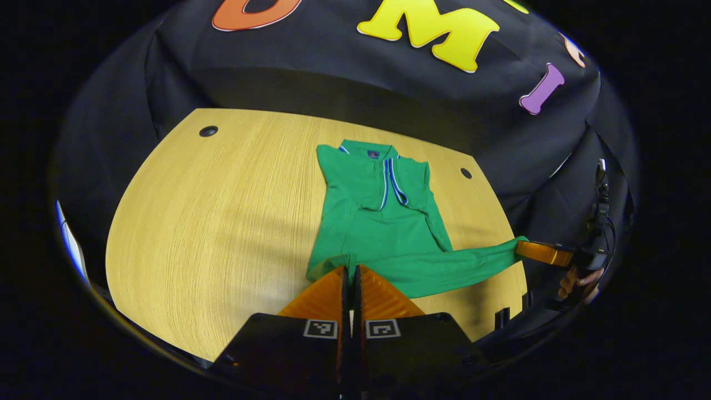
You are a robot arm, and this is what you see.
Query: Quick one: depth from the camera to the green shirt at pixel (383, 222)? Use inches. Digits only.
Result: 11.9
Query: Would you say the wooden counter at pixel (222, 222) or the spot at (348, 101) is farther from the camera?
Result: spot at (348, 101)
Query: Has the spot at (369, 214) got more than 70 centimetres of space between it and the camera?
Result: no
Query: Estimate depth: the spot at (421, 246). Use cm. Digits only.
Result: 29.4
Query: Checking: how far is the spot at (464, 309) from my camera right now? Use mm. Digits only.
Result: 240
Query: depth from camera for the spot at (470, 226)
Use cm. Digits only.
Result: 35.9
